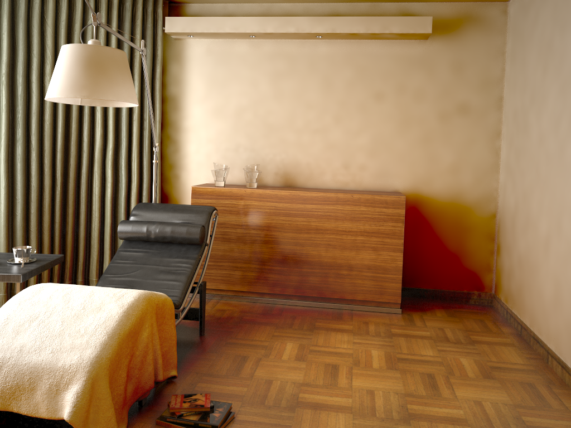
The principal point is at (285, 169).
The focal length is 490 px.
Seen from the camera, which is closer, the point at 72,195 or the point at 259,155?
the point at 72,195

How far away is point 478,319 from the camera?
12.1 feet

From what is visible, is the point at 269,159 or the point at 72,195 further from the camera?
the point at 269,159

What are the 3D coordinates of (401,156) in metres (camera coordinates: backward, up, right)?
(-4.13, 0.11, 0.97)

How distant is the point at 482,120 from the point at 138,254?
2859mm

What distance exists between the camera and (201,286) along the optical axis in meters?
3.12

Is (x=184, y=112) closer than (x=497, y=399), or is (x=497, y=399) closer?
(x=497, y=399)

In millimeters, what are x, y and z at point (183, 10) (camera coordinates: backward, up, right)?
(-4354, 1410, -900)

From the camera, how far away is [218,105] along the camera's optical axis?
4334mm

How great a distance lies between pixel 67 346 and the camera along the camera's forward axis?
6.36ft

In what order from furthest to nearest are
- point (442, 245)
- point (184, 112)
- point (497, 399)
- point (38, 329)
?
1. point (184, 112)
2. point (442, 245)
3. point (497, 399)
4. point (38, 329)

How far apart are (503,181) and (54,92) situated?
328cm

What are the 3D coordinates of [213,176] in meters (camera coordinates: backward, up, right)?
(-4.03, -0.05, -0.59)

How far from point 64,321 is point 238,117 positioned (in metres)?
2.55

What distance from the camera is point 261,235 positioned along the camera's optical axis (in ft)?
12.7

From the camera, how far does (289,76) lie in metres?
4.24

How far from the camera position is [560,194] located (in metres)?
2.85

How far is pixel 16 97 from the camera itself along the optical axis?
11.6ft

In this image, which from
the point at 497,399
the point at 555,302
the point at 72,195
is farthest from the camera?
the point at 72,195

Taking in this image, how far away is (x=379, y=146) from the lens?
13.6 feet

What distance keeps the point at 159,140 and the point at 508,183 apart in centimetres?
284

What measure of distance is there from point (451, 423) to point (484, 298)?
2.05 meters

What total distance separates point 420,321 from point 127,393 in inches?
87.5
